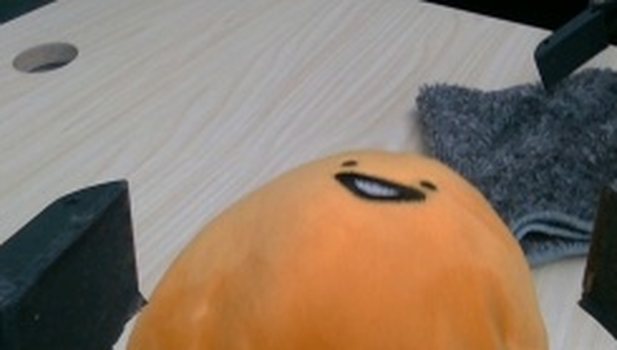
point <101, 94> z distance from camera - 39 cm.
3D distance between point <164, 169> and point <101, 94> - 11 cm.
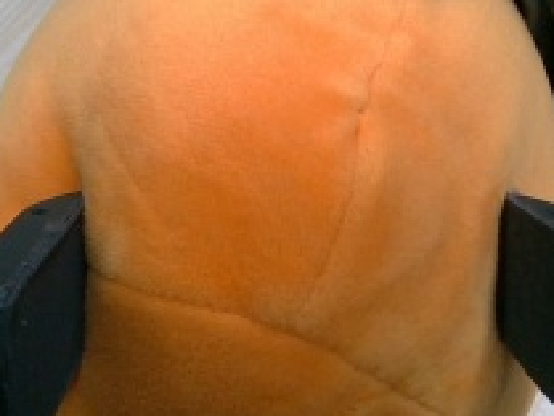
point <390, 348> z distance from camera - 8 cm.
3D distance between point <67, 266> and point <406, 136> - 5 cm.
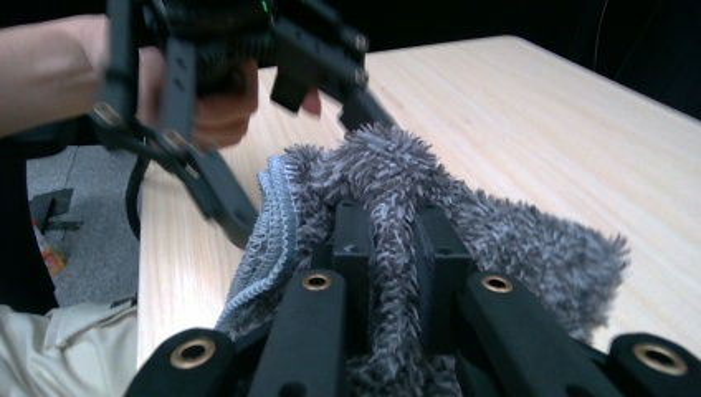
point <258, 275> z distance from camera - 9 cm.
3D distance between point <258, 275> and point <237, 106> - 13 cm.
